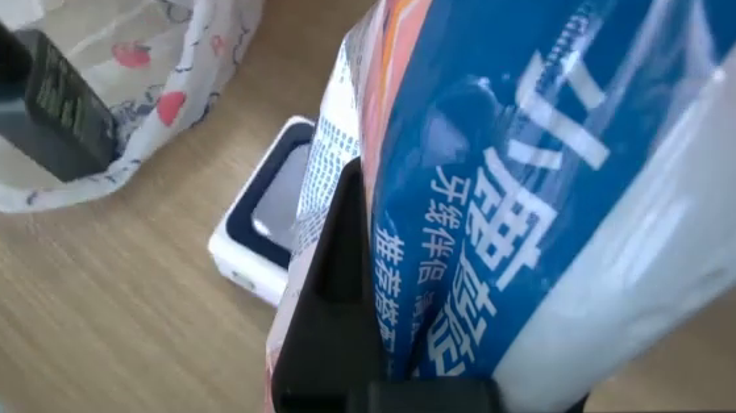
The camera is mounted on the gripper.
The z-distance from the camera to pixel <116, 154> is 12.2 inches.
The packet at pixel <574, 183> is at a depth of 1.9 inches.
Of pixel <54, 291> and pixel <395, 197>, the one sitting further away is pixel <54, 291>.
The packet at pixel <574, 183> and pixel <41, 115> are 12.3 inches apart.
Along the camera's viewing axis, pixel <248, 105> is 13.8 inches out.
Relative to the camera, pixel <41, 115> sits at a depth of 10.2 inches.
Relative to the camera, pixel <30, 109> sits at a depth of 9.9 inches.
